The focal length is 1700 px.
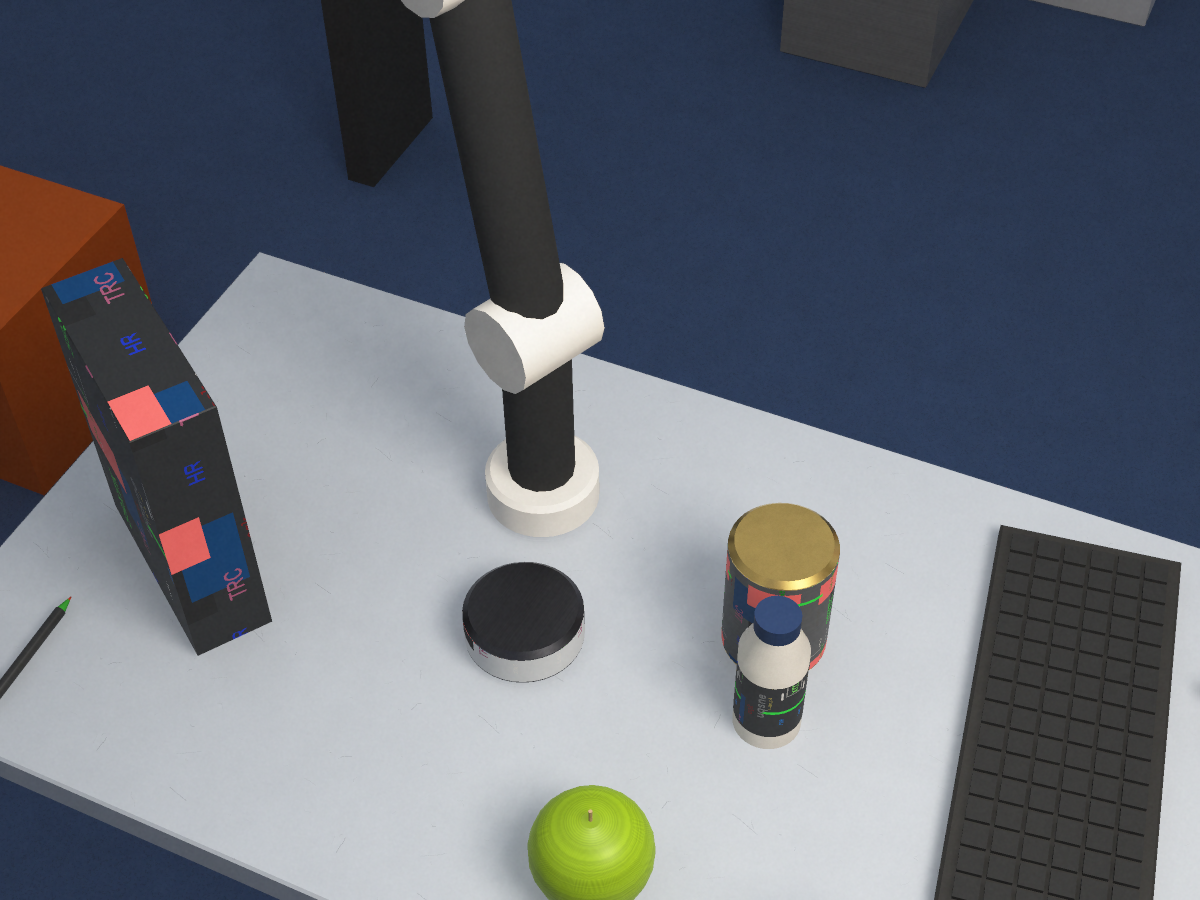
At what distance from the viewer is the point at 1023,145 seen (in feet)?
8.526

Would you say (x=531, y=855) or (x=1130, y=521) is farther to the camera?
(x=1130, y=521)

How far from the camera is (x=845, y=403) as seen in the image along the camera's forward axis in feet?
7.350

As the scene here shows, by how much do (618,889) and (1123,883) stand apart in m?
0.316

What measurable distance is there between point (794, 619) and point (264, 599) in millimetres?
381

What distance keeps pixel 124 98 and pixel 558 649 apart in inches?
72.32

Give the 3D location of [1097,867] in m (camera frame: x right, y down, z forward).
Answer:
(0.311, 0.261, 1.066)

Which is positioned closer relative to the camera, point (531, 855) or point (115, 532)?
point (531, 855)

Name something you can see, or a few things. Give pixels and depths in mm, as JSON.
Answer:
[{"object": "can", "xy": [780, 567], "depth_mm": 1110}, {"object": "bottle", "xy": [771, 675], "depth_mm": 1083}]

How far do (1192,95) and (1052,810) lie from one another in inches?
74.11

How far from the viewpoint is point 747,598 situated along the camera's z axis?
44.27 inches

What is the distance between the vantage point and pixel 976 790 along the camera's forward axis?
3.620 feet

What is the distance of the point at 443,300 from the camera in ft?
7.812

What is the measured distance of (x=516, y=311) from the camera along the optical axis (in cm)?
112.6

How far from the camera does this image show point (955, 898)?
3.461 feet

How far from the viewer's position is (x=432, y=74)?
273.7cm

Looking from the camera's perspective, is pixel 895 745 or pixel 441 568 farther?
pixel 441 568

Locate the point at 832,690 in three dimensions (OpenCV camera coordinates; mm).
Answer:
(160, 166, 1176)
